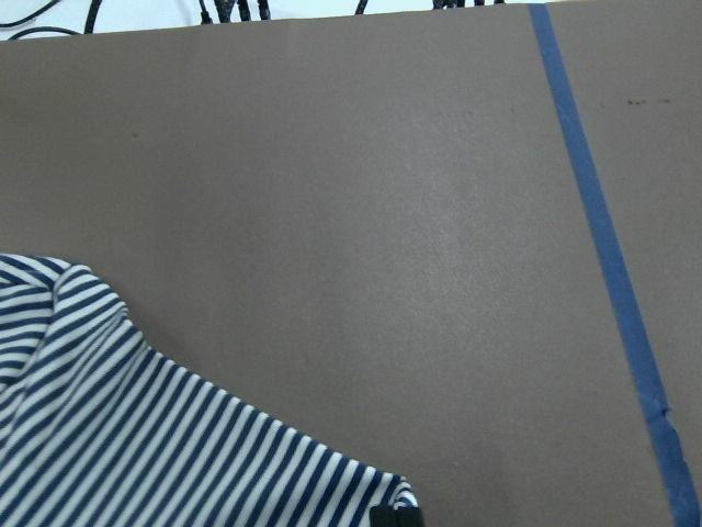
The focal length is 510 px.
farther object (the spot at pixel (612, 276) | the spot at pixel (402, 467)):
spot at pixel (612, 276)
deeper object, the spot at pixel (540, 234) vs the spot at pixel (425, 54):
spot at pixel (425, 54)
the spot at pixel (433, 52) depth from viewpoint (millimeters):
276
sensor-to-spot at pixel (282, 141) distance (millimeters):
253
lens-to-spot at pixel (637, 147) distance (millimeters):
242
